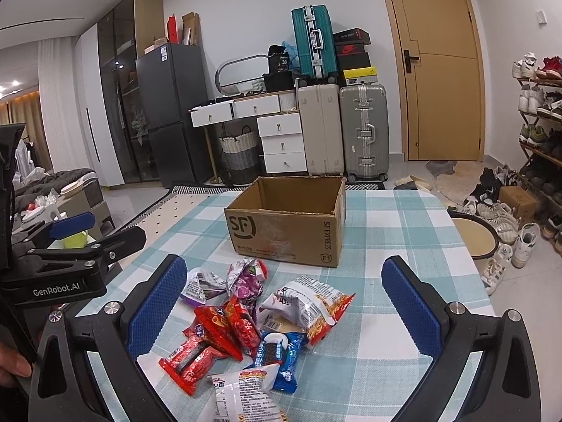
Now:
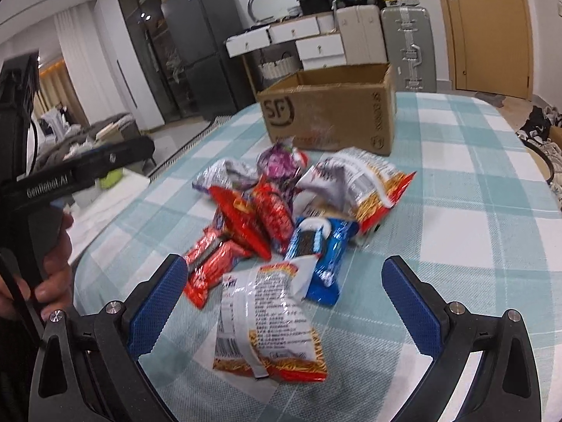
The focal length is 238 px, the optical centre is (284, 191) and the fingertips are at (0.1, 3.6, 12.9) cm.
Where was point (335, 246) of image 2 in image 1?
[292, 353]
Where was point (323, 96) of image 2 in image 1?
[282, 220]
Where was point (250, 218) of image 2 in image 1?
[225, 331]
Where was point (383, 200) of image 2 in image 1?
[328, 320]
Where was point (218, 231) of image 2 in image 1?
[198, 337]
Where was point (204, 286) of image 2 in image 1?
[193, 380]
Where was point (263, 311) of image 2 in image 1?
[247, 402]
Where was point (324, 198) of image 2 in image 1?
[282, 315]
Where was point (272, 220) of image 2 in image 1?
[243, 336]
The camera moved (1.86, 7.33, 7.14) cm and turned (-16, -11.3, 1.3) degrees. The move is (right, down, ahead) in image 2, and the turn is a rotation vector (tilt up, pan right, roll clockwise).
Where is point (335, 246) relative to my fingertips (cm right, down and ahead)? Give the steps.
Match in image 1: (292, 353)
Lens distortion: too large to triangulate
Depth by eye ≈ 19.8 cm
Right of the camera ≈ 4.4 cm
Down from the camera ≈ 4.7 cm
Offset = (right, down, depth) - fingertips = (4.4, 4.7, 19.8) - (0.1, 3.6, 12.9) = (4.3, 1.1, 6.9) cm
Between the fingers? no
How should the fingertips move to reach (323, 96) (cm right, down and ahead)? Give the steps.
Match in image 1: (282, 220)
Lens distortion: too large to triangulate
Depth by eye ≈ 32.1 cm
Right of the camera ≈ 5.7 cm
Down from the camera ≈ -13.7 cm
Offset = (right, down, depth) - fingertips = (5.7, -13.7, 32.1) - (0.1, 3.6, 12.9) = (5.6, -17.3, 19.2) cm
Between the fingers? no
